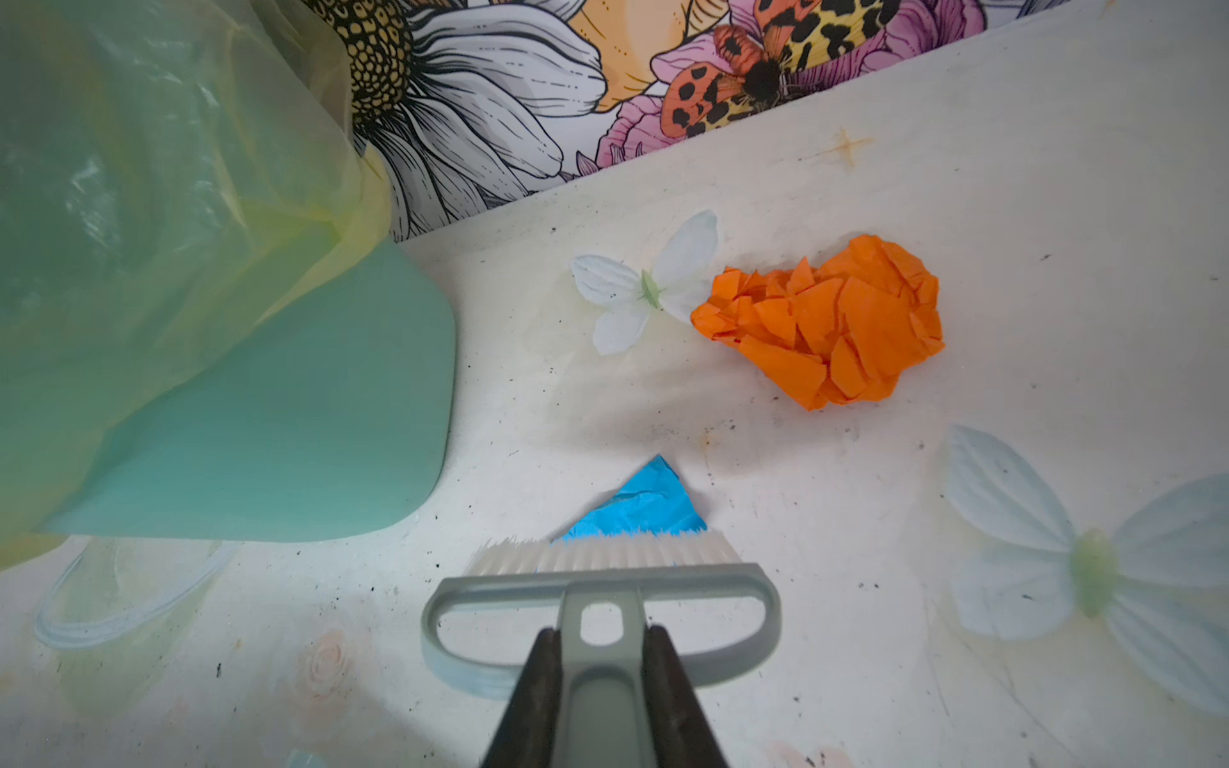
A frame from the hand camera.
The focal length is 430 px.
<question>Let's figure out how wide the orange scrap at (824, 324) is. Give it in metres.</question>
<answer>0.099 metres</answer>
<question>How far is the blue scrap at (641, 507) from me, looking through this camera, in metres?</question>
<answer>0.232 metres</answer>
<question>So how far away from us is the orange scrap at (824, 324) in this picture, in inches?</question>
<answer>9.0 inches</answer>
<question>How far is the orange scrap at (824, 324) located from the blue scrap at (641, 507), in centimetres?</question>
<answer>13.3 centimetres</answer>
